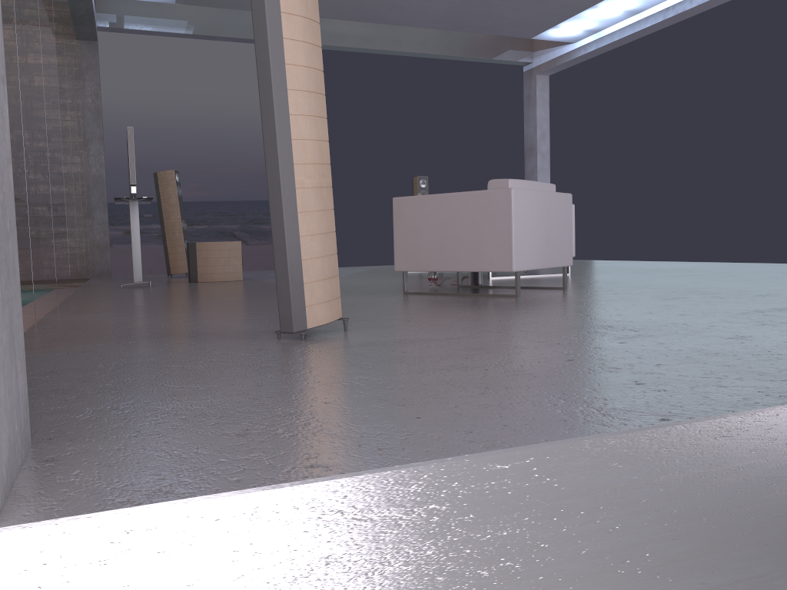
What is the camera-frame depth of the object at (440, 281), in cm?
601.1
